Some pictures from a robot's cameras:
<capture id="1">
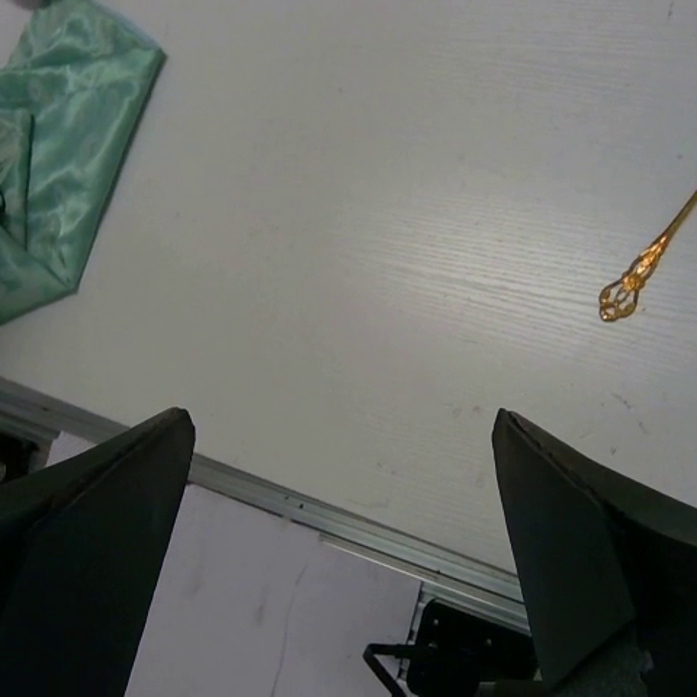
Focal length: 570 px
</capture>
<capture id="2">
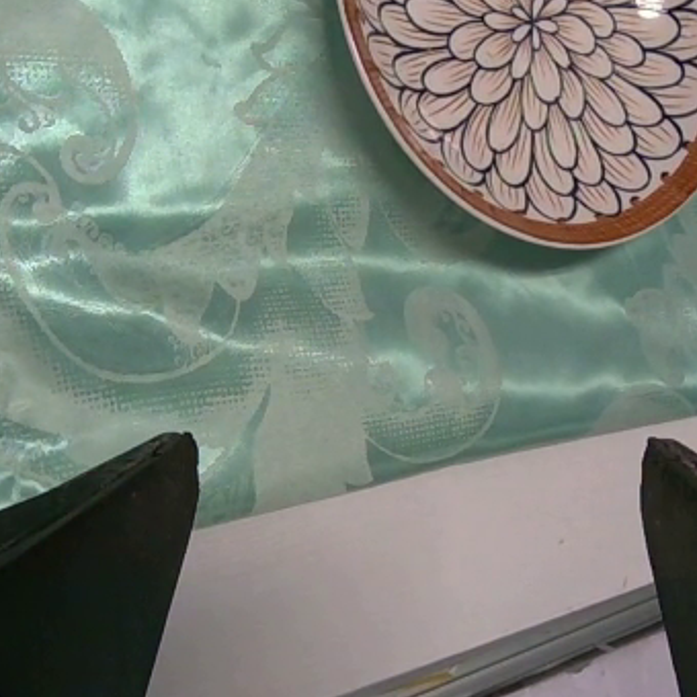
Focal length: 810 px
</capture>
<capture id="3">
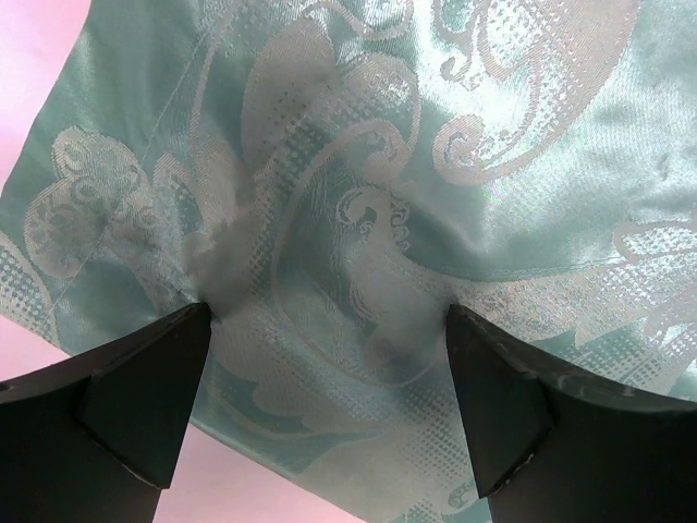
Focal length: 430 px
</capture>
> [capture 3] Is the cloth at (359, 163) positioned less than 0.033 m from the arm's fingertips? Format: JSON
{"estimate": false}
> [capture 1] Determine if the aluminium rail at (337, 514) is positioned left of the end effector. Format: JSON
{"estimate": true}
